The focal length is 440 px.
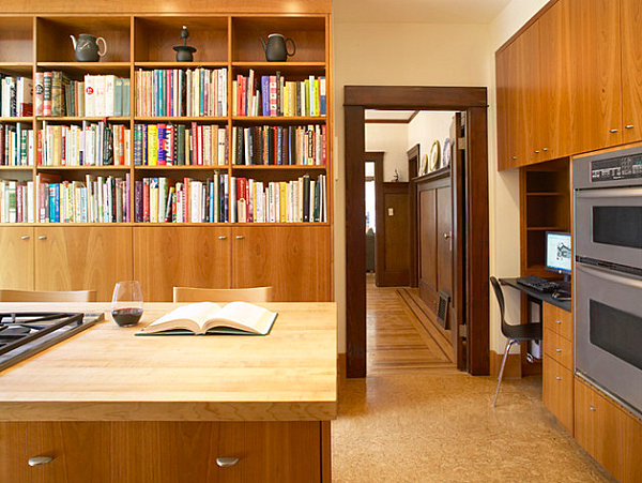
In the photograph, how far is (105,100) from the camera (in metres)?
2.91

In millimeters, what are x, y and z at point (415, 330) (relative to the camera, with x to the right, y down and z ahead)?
(1040, 975, 4875)

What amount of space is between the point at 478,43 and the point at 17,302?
3522 mm

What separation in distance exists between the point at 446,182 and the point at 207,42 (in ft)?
9.87

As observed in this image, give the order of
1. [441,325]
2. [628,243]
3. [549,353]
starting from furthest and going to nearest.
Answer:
[441,325] > [549,353] > [628,243]

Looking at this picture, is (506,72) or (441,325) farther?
(441,325)

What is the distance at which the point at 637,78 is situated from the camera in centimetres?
181

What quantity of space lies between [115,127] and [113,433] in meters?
2.47

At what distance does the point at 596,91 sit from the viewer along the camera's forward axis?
2090mm

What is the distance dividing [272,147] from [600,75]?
1865 mm

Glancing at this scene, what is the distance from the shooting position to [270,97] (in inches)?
115

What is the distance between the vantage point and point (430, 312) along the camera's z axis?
571 cm

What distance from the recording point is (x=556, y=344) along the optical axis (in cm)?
253

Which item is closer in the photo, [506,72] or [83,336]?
[83,336]

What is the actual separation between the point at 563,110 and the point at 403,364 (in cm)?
232

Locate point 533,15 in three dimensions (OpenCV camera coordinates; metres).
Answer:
(1.34, -1.43, 2.80)

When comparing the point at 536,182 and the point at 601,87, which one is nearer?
the point at 601,87

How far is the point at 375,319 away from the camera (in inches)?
211

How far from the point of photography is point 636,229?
1803mm

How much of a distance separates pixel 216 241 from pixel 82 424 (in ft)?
6.64

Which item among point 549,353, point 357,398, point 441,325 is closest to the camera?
point 549,353

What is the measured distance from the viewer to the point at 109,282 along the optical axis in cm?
291

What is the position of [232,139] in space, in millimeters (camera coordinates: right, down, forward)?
(-574, -661, 2889)
